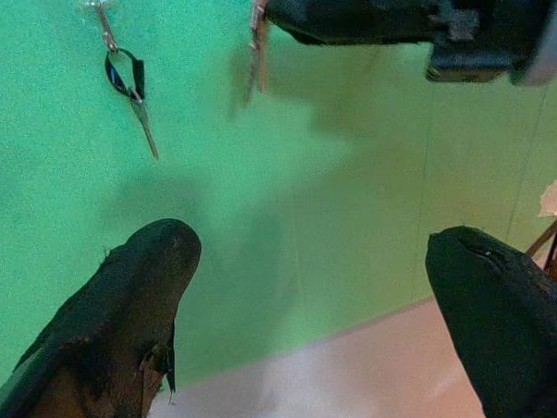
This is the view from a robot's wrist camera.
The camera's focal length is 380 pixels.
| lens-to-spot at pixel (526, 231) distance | 40 centimetres. |
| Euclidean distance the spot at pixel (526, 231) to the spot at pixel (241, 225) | 32 centimetres. |
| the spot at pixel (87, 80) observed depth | 20 centimetres. |
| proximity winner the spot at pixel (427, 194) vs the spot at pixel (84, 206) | The spot at pixel (84, 206). |
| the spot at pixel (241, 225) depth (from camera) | 27 centimetres. |
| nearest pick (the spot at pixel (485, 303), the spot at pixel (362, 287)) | The spot at pixel (485, 303). |
